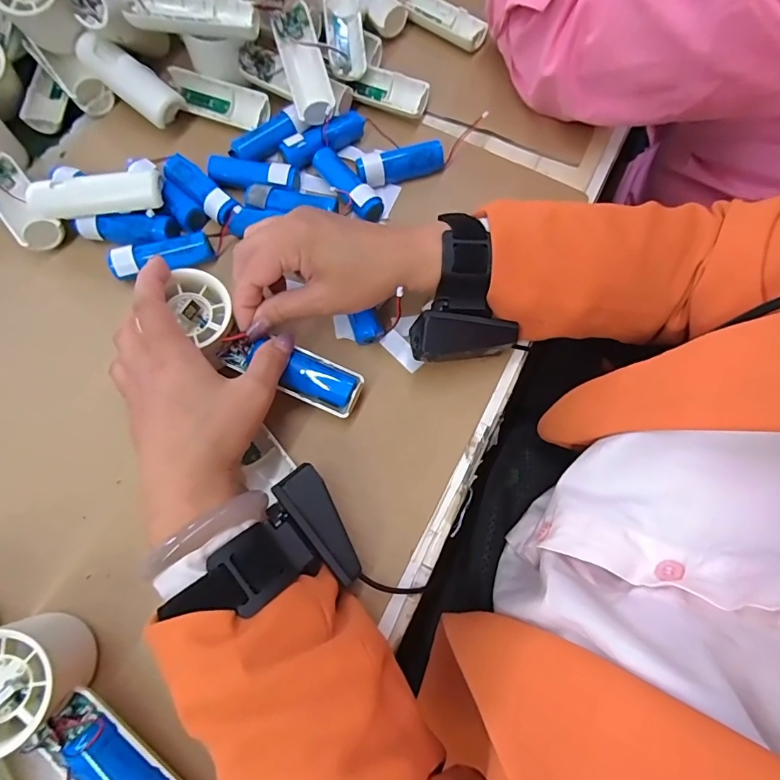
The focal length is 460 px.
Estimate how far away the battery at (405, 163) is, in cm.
38.4
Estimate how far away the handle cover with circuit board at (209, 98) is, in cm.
40.3
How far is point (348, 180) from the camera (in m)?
0.367
